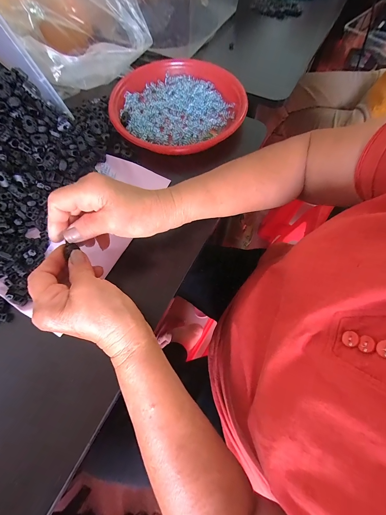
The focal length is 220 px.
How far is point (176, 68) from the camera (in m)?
0.371
